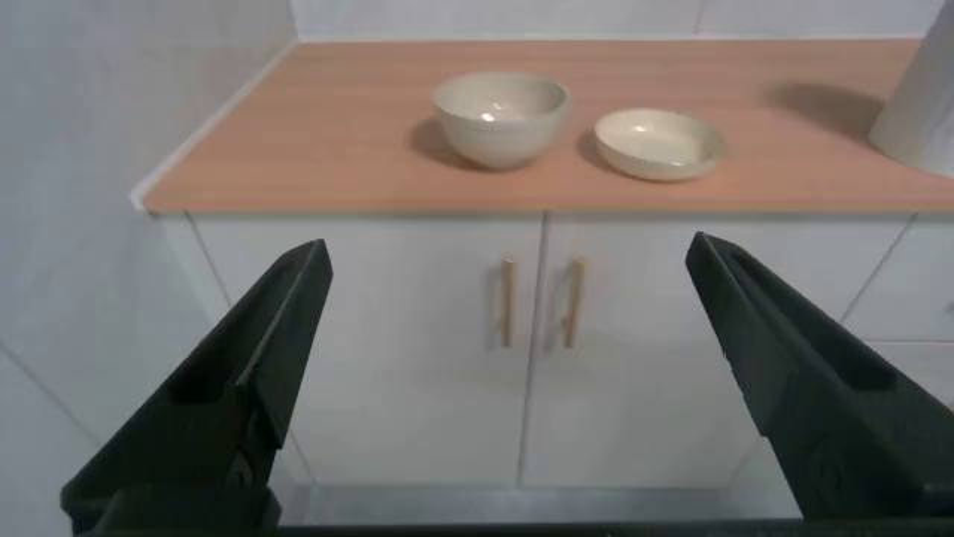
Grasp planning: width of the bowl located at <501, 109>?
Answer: 11.9 cm
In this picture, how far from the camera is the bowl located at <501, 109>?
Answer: 56.8 cm
